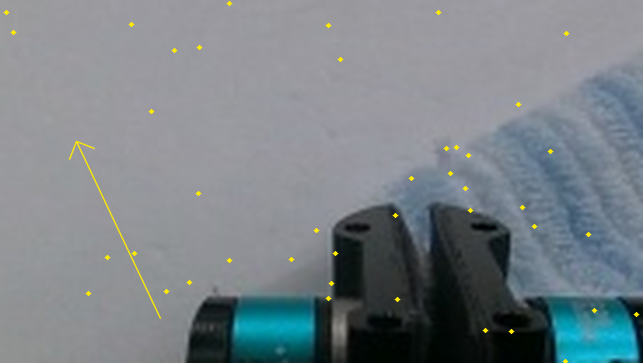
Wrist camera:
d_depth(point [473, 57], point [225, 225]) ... 2.6 centimeters
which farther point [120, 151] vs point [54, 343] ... point [120, 151]
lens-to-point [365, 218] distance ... 9.9 centimeters
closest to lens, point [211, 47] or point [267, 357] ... point [267, 357]
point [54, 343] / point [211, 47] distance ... 6.5 centimeters
